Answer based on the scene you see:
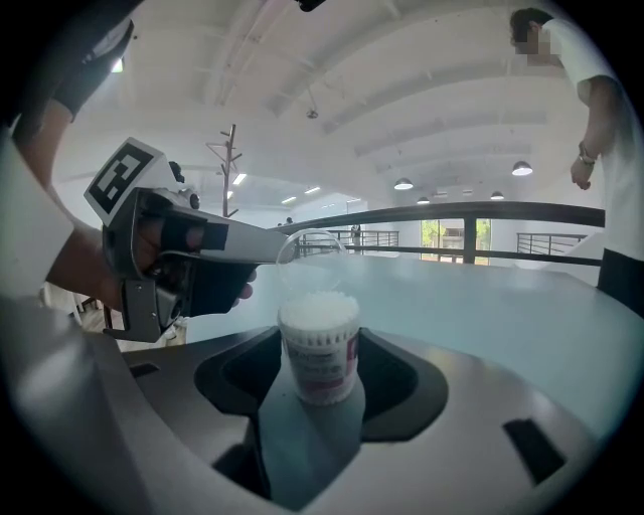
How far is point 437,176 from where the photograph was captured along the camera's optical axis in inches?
169.12

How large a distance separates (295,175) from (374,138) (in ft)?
8.05

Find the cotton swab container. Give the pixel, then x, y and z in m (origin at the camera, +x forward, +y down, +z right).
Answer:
(318,332), at (0.077, 0.044, -0.002)

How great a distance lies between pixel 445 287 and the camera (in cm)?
31.3

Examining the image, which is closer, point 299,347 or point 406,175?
point 299,347

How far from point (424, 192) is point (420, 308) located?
22.547 ft

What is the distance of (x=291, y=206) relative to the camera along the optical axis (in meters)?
6.27

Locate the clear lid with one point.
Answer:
(310, 249)

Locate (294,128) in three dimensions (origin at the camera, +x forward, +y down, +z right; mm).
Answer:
(2911, -2888, -664)

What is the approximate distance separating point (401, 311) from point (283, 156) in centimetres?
390.5

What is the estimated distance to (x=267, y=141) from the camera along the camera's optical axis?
2.76m

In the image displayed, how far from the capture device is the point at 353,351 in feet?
0.29

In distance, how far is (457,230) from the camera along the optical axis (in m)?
4.71

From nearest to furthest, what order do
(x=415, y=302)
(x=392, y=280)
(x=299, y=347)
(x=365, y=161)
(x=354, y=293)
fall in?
(x=299, y=347)
(x=415, y=302)
(x=354, y=293)
(x=392, y=280)
(x=365, y=161)

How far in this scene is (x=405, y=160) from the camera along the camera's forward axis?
4.13 meters

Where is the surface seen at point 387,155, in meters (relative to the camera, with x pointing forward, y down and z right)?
(4.072, -3.050, 2.039)

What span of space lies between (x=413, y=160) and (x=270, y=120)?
4311 millimetres

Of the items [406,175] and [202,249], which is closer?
[202,249]

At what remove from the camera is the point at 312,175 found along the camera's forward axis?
383.0cm
